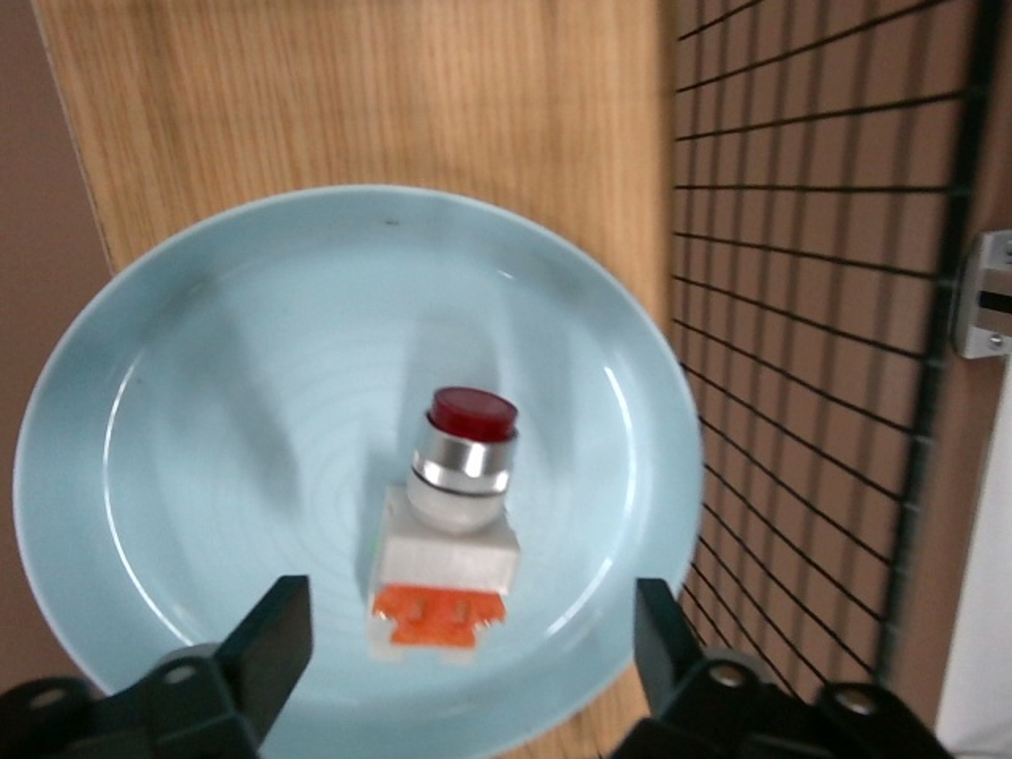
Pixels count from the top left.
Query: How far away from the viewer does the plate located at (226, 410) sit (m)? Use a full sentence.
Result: The distance from the camera to the plate located at (226, 410) is 0.170 m.
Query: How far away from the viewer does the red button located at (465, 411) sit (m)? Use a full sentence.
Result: The distance from the camera to the red button located at (465, 411) is 0.157 m.
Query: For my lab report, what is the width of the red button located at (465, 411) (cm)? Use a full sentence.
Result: The breadth of the red button located at (465, 411) is about 2.2 cm.
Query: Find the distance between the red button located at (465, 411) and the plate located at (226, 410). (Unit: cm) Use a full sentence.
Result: The red button located at (465, 411) and the plate located at (226, 410) are 6.9 cm apart.
